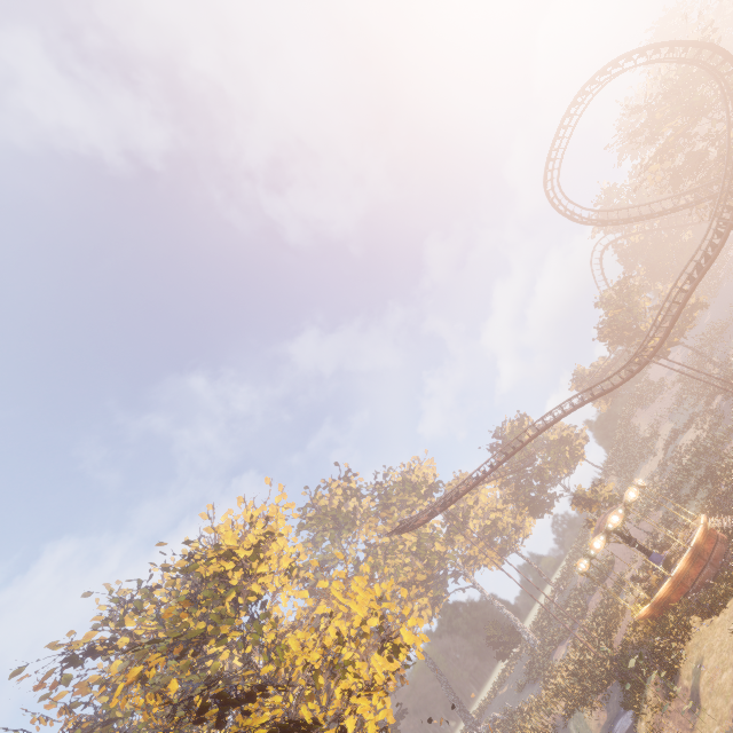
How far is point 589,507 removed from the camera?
37.8 meters

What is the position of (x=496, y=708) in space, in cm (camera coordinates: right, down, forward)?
(1793, 4717, 5056)

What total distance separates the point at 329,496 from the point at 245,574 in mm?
50779

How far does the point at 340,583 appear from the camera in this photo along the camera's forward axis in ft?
50.0

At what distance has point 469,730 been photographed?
48.2 m

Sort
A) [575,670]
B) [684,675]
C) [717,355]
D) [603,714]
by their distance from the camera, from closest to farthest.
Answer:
[684,675], [603,714], [575,670], [717,355]

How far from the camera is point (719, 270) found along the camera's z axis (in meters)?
68.2

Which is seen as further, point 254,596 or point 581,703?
point 581,703

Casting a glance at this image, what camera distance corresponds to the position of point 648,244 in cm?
6912

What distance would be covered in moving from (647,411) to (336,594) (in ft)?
223

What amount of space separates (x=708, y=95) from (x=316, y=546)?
73.9 m

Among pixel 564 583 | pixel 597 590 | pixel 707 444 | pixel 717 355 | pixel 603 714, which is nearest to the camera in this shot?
pixel 603 714

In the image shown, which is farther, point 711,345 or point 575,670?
point 711,345

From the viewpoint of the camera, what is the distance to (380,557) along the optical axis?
205ft

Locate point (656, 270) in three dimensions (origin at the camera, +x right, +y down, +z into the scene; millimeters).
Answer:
(54512, -17956, 68812)

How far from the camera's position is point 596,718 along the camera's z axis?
22.9 meters

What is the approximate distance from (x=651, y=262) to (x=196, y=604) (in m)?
86.3

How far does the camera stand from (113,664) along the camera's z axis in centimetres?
2591

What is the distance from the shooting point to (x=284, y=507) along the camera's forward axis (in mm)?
21453

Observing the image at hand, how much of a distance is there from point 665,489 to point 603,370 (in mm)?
32698

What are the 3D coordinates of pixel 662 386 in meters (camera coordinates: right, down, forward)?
(50.36, 3.41, 62.34)

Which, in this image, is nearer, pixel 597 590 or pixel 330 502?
pixel 597 590

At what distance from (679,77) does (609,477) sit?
5757cm
